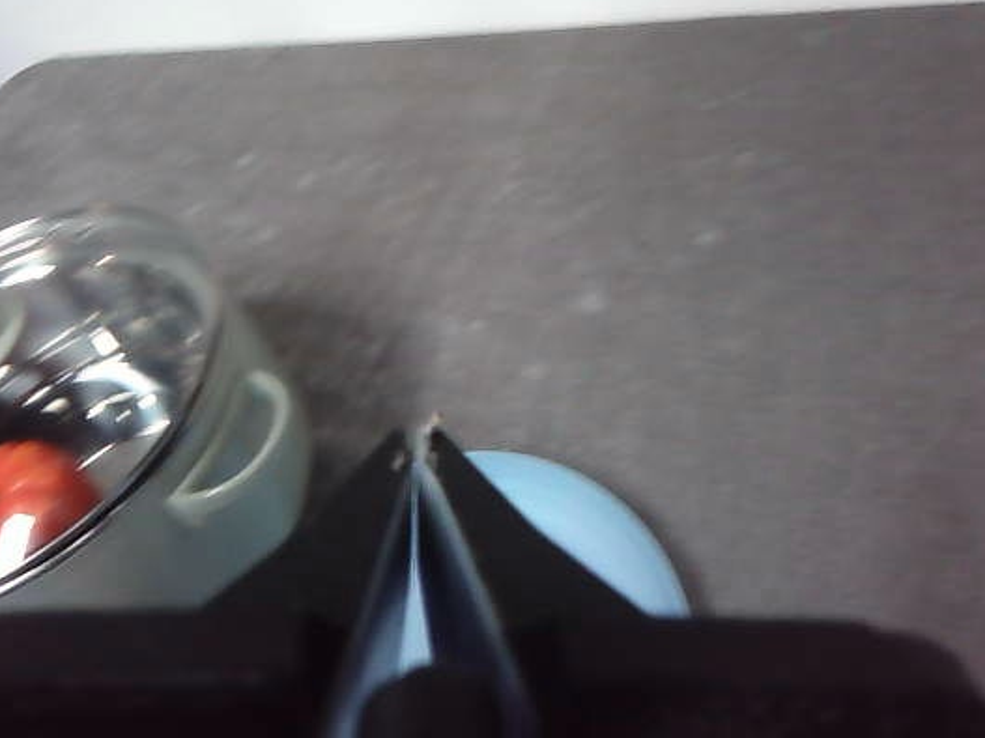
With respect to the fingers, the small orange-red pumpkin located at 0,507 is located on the left.
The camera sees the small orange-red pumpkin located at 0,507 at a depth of 40.0 centimetres.
